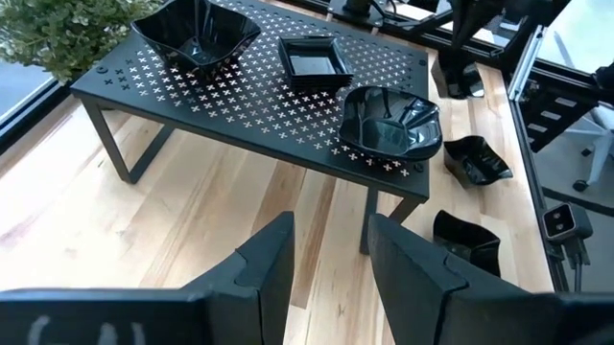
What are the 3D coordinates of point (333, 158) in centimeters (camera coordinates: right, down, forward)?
(2.1, -1.5, 27.0)

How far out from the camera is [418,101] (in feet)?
0.952

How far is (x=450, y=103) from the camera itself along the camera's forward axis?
608 millimetres

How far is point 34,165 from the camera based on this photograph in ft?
1.230

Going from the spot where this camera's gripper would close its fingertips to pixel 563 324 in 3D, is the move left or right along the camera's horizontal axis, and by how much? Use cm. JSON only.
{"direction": "right", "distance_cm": 2.0}

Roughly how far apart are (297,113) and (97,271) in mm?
265

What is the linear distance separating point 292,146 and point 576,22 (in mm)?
3606

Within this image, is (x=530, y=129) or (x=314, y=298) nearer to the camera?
(x=314, y=298)

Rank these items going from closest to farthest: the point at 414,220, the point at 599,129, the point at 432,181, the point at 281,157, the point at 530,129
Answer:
the point at 281,157 → the point at 414,220 → the point at 432,181 → the point at 530,129 → the point at 599,129

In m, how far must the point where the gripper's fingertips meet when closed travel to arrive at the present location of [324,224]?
0.297

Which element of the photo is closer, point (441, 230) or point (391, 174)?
point (391, 174)

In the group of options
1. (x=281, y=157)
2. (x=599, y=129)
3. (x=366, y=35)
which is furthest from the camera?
(x=599, y=129)

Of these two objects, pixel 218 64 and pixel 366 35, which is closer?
pixel 218 64

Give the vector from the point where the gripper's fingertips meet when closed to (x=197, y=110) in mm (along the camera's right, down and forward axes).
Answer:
(-109, -76, 163)

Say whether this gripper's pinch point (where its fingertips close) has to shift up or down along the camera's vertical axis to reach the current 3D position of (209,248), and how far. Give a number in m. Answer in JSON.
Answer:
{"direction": "down", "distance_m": 0.066}

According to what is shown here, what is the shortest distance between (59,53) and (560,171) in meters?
2.405

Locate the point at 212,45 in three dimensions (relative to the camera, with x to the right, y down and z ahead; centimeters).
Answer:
(-10.1, -13.6, 32.3)

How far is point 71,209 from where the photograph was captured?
353 mm

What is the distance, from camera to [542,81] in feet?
2.332

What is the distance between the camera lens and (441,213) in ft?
1.329

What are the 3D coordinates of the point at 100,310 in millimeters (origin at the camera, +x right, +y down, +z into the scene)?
(-23, 15, 34)

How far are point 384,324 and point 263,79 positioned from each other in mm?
295

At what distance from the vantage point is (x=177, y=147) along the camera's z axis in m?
0.430

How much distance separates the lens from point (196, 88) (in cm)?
28.8

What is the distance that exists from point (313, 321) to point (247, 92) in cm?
24.8

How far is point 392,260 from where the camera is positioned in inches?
3.32
